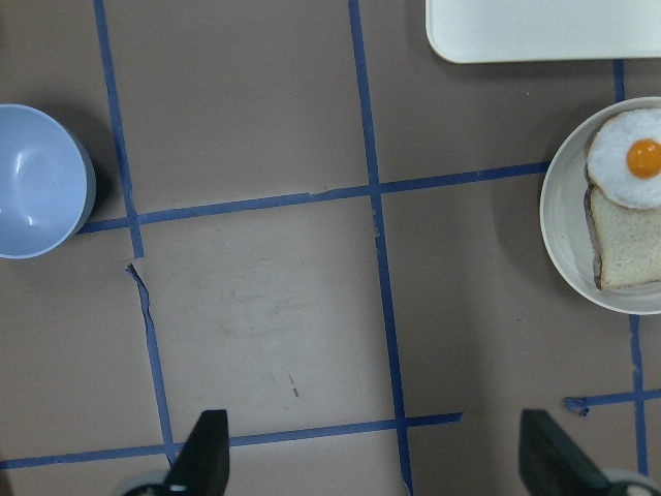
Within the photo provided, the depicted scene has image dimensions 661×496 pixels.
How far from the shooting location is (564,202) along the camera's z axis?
0.453 metres

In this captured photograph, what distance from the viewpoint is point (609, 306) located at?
0.437m

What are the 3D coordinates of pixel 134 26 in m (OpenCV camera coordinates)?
(-0.188, -0.212, 0.453)

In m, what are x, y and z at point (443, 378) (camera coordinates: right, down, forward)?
(0.110, 0.129, 0.479)

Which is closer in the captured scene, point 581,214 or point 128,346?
point 581,214

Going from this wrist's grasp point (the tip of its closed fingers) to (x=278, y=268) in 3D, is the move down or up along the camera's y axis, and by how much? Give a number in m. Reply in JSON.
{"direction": "up", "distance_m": 0.039}

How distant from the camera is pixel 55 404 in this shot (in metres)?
0.491

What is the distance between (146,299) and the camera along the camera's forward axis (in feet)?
1.569

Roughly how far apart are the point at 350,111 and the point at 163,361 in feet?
1.016

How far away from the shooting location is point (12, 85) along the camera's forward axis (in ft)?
1.512

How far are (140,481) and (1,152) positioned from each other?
353 millimetres

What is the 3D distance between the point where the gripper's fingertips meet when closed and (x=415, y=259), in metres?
0.319

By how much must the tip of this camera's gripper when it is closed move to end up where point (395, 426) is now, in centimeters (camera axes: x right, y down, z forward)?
(5.0, 12.1, 32.5)

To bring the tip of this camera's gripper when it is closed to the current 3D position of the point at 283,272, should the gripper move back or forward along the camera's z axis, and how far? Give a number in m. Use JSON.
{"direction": "forward", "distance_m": 0.312}

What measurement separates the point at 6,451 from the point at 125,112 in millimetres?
372

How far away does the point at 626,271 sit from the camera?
443mm

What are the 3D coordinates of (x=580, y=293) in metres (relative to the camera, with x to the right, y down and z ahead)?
(0.227, 0.040, 0.438)

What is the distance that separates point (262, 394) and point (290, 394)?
0.093 ft

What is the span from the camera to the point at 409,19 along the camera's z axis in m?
0.447

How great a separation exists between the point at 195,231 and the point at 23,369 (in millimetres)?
230

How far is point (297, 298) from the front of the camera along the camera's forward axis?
475 millimetres

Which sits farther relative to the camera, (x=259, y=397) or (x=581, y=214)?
(x=259, y=397)

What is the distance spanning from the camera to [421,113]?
0.455m

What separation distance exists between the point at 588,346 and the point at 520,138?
21.5 centimetres
